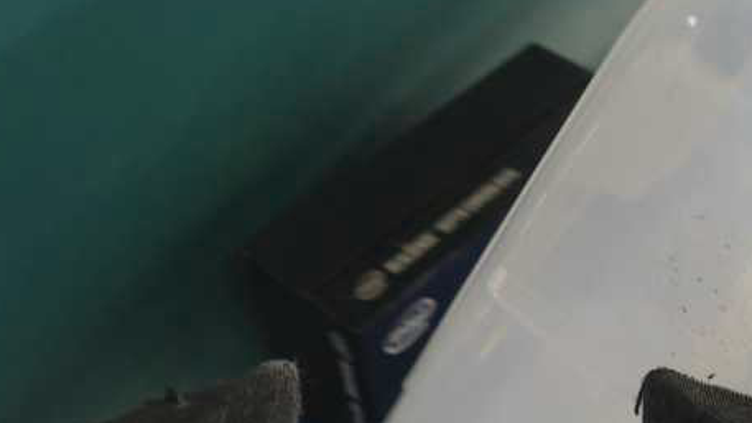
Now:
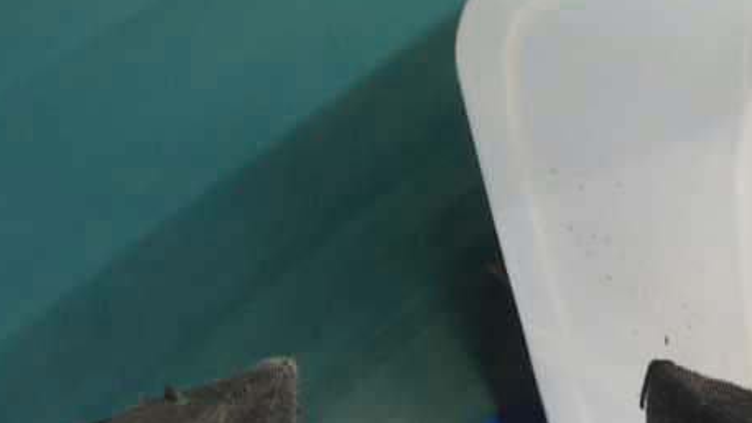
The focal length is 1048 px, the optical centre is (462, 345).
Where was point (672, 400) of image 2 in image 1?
on the gripper
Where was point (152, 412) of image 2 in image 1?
on the gripper
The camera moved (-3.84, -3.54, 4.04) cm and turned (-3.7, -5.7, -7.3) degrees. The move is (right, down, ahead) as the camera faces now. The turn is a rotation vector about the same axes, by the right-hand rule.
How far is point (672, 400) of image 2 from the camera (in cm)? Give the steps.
Match in image 1: it moves with the camera, so can't triangulate
Depth by eye ≈ 15.3 cm
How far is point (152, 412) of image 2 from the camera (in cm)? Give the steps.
Match in image 1: it moves with the camera, so can't triangulate
Depth by eye ≈ 13.0 cm
